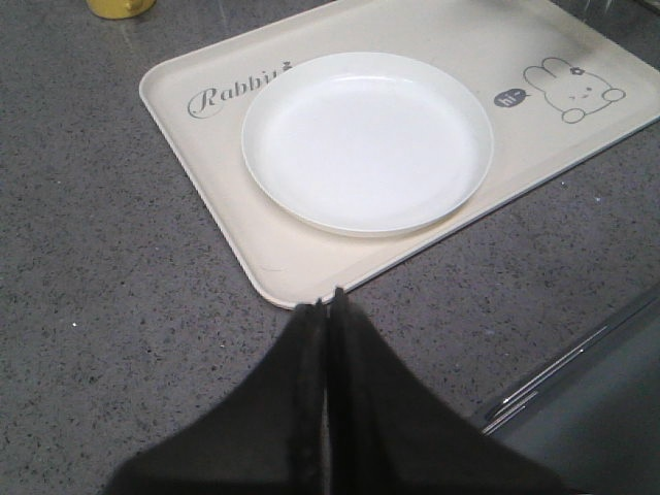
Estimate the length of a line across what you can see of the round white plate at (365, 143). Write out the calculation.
True span ≈ 18.1 cm
Opposite edges: (242, 144), (492, 144)
Span in the image = 492 − 242 = 250 px
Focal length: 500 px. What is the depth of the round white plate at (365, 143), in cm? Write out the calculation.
Depth = focal length × true span / span in the image = 500 × 18.1 / 250 = 36.2 cm
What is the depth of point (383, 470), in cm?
6.3
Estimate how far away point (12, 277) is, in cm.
32.7
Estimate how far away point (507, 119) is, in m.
0.403
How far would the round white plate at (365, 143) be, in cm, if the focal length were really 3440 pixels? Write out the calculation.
Depth = focal length × true span / span in the image = 3440 × 18.1 / 250 = 249.1 cm
